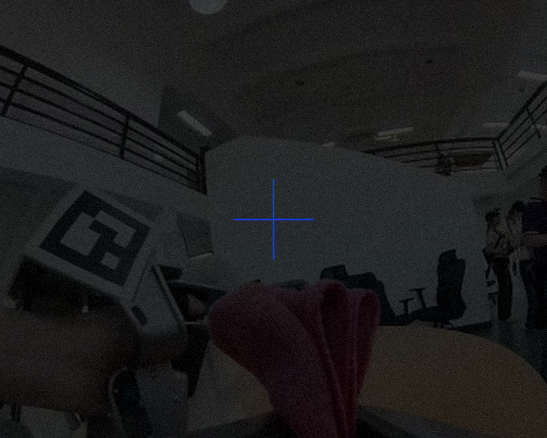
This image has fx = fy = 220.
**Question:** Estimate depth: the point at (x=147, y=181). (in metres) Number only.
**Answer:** 3.06

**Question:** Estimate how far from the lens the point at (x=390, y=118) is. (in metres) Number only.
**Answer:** 7.09

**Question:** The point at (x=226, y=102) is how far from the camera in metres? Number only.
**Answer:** 5.67

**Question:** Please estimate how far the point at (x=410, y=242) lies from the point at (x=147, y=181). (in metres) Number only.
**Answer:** 3.56

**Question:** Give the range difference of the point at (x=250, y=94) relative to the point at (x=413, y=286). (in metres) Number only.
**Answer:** 4.00

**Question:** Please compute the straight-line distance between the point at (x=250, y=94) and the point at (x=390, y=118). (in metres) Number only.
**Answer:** 4.42

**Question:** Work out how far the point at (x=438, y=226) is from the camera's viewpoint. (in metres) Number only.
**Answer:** 2.60

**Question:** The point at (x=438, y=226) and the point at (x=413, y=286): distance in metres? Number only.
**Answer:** 0.92

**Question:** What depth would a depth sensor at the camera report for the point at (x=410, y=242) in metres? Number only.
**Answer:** 2.67

